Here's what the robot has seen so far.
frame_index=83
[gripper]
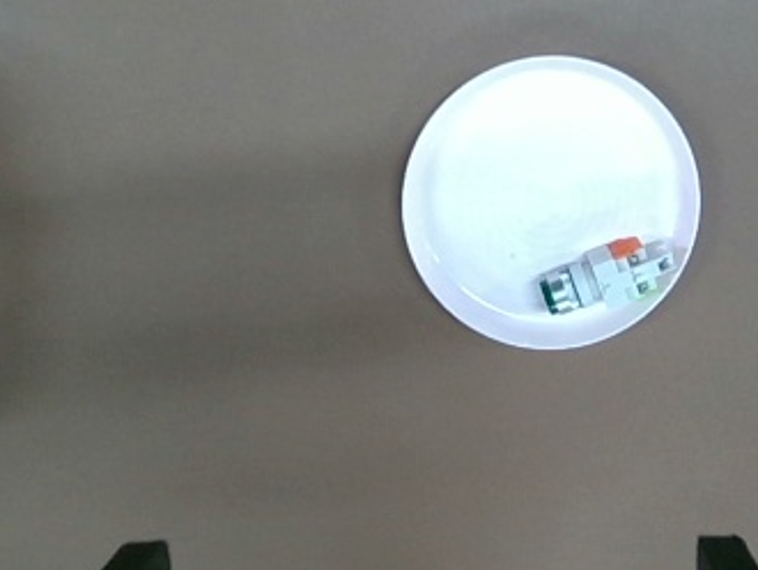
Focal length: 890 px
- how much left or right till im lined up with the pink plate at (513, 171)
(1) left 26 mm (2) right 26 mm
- (2)
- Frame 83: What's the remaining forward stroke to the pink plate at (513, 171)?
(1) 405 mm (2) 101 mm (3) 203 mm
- (1)
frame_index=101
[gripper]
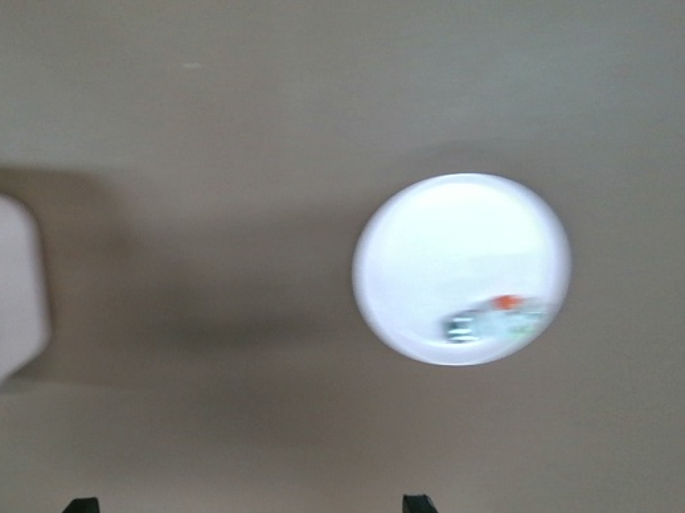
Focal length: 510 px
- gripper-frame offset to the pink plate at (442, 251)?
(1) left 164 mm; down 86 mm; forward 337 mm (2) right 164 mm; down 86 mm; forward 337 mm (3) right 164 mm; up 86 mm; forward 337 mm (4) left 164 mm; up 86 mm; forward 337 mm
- (3)
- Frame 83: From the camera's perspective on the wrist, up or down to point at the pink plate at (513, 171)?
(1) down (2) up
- (2)
